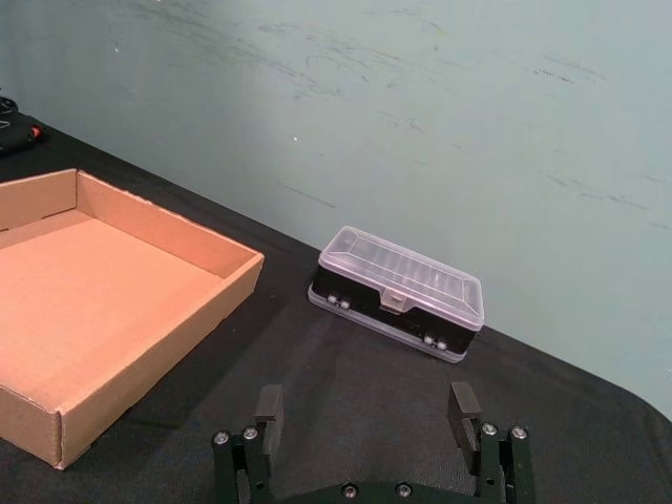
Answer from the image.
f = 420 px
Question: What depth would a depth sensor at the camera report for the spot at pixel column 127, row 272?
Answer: 13.3 inches.

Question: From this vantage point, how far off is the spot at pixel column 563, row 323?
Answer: Its depth is about 27.0 inches.

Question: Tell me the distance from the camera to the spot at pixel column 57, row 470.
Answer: Looks like 7.8 inches.

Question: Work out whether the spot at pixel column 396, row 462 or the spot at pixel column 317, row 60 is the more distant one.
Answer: The spot at pixel column 317, row 60 is farther.

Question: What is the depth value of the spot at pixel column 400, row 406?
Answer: Close to 12.2 inches.

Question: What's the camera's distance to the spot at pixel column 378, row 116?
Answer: It's roughly 26.3 inches from the lens.

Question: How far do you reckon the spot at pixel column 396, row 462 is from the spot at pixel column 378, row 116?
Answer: It comes to 21.2 inches.

